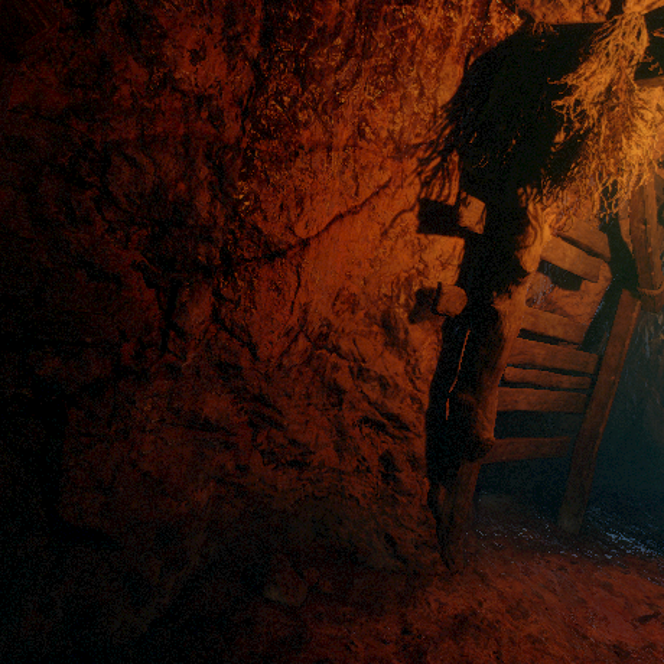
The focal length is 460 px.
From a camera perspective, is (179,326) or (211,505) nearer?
(179,326)

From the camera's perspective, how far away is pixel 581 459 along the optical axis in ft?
19.1

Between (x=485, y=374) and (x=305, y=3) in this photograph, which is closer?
(x=305, y=3)

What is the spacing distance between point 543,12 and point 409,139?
1279 mm

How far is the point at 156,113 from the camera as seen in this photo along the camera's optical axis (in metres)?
2.31

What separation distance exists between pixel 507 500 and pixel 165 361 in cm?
515

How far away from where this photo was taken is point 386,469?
3964mm

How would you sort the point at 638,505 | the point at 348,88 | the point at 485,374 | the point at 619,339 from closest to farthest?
1. the point at 348,88
2. the point at 485,374
3. the point at 619,339
4. the point at 638,505

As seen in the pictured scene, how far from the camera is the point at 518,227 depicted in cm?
375

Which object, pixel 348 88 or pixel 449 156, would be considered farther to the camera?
pixel 449 156

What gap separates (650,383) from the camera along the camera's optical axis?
8.13 m

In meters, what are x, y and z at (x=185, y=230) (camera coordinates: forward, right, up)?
(2.53, -0.84, 0.58)

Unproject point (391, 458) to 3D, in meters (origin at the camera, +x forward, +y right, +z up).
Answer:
(3.98, 0.47, -1.04)

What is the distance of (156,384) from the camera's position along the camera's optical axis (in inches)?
104

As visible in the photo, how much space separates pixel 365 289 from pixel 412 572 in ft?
7.51

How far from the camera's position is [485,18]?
3512mm

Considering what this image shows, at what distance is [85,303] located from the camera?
228cm

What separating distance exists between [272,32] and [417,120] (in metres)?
1.37

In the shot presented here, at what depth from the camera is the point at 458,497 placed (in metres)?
3.94

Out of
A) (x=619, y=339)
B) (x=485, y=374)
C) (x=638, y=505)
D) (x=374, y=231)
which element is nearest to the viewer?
(x=374, y=231)

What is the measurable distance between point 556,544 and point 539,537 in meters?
0.17

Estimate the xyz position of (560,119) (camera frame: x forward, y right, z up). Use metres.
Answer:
(3.69, 1.73, 1.64)

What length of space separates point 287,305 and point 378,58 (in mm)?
1824
